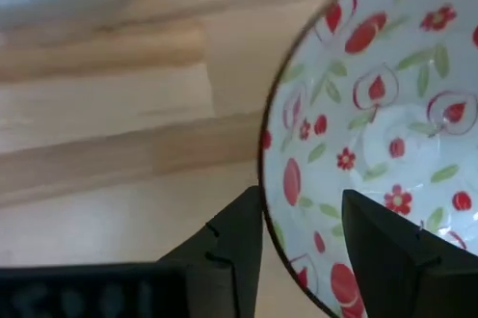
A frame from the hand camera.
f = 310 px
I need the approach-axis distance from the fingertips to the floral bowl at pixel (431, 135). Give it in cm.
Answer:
That'd be 3.3 cm.
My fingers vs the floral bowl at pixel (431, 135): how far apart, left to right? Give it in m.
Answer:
0.057 m right.
